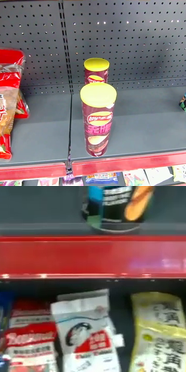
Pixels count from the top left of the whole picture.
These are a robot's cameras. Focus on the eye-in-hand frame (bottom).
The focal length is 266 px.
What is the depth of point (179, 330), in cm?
65.1
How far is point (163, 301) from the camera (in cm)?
70.8
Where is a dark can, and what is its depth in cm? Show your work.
Location: (119, 199)
Opposite edges: (84, 201), (150, 201)
Size in pixels = 150 − 84 = 66 px
Physical size ≈ 5.8 cm
Distance from the camera = focal length × physical size ÷ size in pixels = 266 × 5.8 ÷ 66 = 23.4 cm
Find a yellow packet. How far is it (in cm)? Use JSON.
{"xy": [161, 343], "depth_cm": 62.9}
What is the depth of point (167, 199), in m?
0.280
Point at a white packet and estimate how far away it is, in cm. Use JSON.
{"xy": [85, 337], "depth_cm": 61.3}
